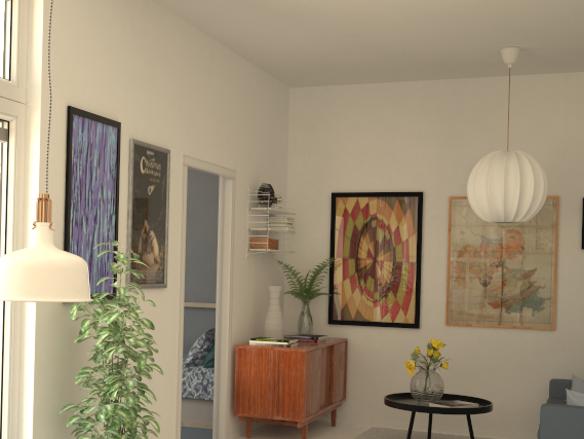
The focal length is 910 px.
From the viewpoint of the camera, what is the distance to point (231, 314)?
6.78 meters

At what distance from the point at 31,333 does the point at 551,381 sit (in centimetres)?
434

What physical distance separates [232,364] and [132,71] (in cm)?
254

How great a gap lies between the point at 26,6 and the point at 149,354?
5.93 feet

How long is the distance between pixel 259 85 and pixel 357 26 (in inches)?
57.4

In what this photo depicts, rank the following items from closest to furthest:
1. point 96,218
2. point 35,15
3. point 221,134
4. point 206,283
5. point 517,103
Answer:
point 35,15
point 96,218
point 221,134
point 517,103
point 206,283

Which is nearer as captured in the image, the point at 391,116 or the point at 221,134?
the point at 221,134

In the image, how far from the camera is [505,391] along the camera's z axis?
7.44 meters

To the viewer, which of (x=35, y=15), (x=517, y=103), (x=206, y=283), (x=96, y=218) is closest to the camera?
(x=35, y=15)

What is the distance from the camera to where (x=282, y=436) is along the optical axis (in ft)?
23.1

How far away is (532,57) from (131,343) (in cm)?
408

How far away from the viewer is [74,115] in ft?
15.1

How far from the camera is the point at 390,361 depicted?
7.73m

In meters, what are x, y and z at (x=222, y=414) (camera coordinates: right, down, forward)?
(-0.52, 1.45, 6.70)

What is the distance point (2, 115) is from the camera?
419cm

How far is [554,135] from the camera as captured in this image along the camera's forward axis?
746cm

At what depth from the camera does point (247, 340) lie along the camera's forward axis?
7.15 m

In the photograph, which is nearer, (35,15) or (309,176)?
(35,15)

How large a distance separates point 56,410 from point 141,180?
1504 millimetres

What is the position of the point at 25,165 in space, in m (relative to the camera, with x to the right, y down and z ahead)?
(-1.30, -0.27, 4.35)

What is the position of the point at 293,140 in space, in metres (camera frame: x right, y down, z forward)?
(0.00, -0.69, 8.10)

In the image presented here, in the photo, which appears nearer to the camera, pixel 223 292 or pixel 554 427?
pixel 554 427

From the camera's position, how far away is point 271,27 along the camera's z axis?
6.11 meters
